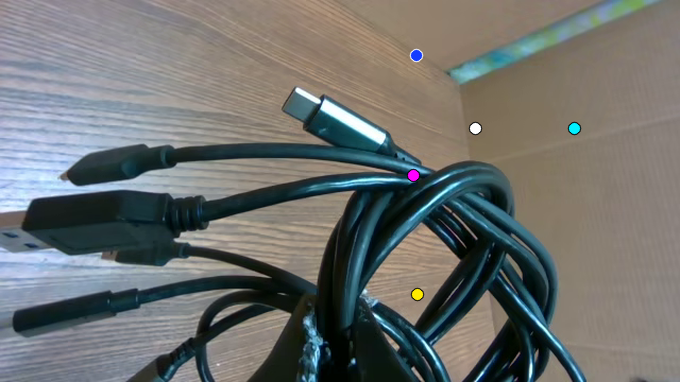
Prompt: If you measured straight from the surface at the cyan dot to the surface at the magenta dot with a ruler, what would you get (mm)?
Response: roughly 731 millimeters

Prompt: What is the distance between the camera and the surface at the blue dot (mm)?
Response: 732 millimeters.

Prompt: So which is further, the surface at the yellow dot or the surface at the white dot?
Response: It's the surface at the white dot.

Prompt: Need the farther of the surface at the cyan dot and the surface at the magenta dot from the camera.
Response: Probably the surface at the cyan dot.

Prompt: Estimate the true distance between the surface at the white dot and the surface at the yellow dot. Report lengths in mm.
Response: Close to 447 millimeters.

